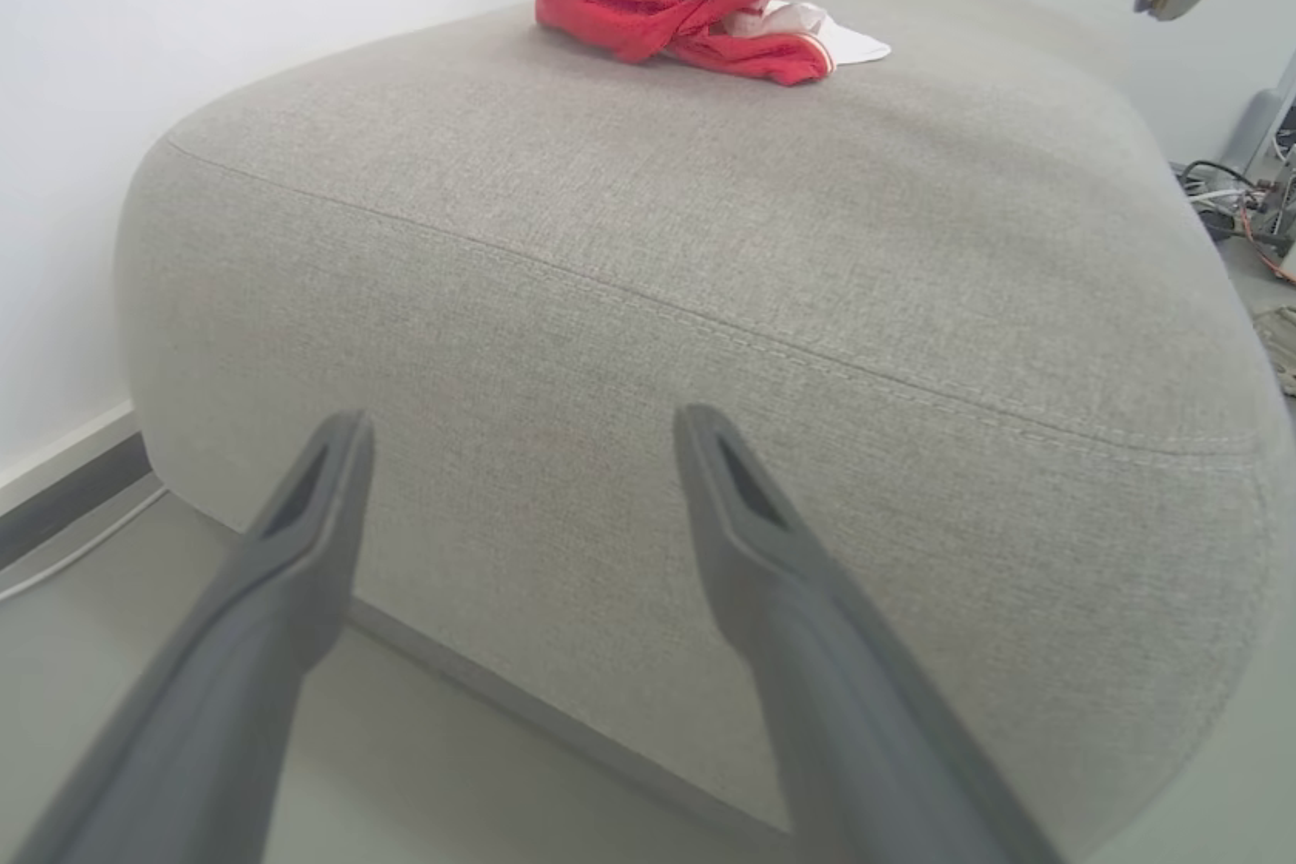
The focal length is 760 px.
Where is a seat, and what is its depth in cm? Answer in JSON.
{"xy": [722, 249], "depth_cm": 28.8}
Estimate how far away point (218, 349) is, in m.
0.37
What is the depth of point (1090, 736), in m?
0.25
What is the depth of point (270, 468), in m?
0.39
